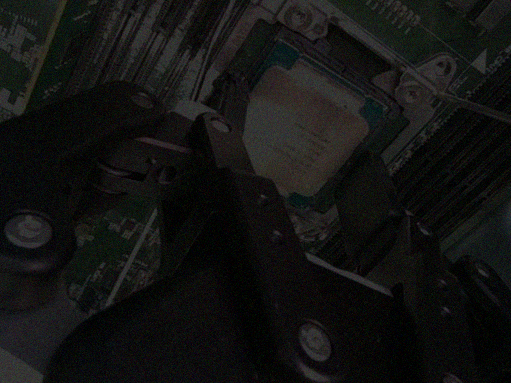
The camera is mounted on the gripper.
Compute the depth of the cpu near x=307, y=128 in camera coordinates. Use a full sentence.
The camera is separated from the cpu near x=307, y=128 by 14.8 centimeters.
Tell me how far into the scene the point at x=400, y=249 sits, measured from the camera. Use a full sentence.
From where the picture was taken, the point at x=400, y=249 is about 11.2 centimeters away.
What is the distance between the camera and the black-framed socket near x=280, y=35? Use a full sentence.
Seen from the camera, the black-framed socket near x=280, y=35 lies at a depth of 13.5 centimeters.
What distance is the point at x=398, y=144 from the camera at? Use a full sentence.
The point at x=398, y=144 has a depth from the camera of 15.8 centimeters.
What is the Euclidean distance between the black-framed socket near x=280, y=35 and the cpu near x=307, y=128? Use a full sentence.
The Euclidean distance from the black-framed socket near x=280, y=35 to the cpu near x=307, y=128 measures 3.3 centimeters.
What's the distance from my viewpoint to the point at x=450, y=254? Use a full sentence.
The camera is separated from the point at x=450, y=254 by 18.5 centimeters.
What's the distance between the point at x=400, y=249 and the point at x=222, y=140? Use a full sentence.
Taking depth into account, the point at x=400, y=249 and the point at x=222, y=140 are 5.4 centimeters apart.
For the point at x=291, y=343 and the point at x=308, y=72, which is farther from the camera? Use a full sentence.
Of the pair the point at x=291, y=343 and the point at x=308, y=72, the one farther out is the point at x=308, y=72.
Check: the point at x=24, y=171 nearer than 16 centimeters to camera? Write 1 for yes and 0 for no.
1
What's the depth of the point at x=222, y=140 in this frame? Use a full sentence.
In camera coordinates, the point at x=222, y=140 has a depth of 10.5 centimeters.
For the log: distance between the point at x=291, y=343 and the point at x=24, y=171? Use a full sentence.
The point at x=291, y=343 and the point at x=24, y=171 sit about 5.2 centimeters from each other.
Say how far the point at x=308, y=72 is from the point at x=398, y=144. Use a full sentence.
The vector from the point at x=308, y=72 to the point at x=398, y=144 has a length of 4.6 centimeters.
